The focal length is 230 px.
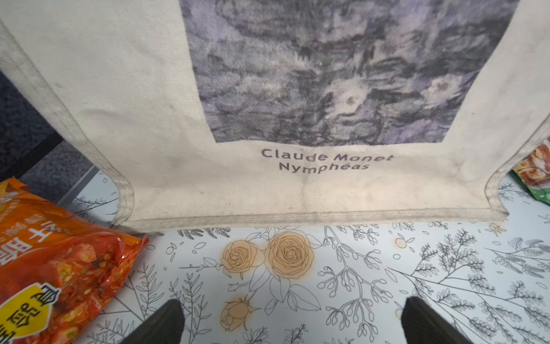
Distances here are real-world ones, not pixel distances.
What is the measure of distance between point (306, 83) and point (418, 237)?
0.16 meters

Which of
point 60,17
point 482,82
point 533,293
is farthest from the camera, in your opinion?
point 533,293

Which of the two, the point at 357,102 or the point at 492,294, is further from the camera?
the point at 492,294

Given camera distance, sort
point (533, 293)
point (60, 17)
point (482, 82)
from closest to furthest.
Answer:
1. point (60, 17)
2. point (482, 82)
3. point (533, 293)

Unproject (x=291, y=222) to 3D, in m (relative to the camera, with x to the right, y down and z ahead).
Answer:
(0.015, 0.042, 0.199)

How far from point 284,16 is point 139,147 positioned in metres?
0.12

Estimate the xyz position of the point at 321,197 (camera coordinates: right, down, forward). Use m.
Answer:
(0.043, 0.022, 0.203)

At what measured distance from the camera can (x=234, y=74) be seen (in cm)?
12.0

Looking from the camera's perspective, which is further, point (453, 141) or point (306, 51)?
point (453, 141)

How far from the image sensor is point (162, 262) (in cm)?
18.3

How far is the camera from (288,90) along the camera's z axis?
0.13 meters

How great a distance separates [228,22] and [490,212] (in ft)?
0.86

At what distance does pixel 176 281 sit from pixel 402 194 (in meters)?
0.20

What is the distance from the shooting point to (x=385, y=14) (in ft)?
0.33

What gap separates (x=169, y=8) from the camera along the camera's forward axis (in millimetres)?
103

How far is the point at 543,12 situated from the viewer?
0.11 metres

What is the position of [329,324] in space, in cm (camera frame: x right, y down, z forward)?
(3.8, 9.8, 15.1)

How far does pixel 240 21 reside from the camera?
0.345ft

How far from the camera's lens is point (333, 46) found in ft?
0.36

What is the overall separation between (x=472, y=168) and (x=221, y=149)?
0.694 feet

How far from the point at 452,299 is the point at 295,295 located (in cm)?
11.7

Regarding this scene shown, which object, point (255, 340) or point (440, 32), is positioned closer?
point (440, 32)

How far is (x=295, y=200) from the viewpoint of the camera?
0.662 feet
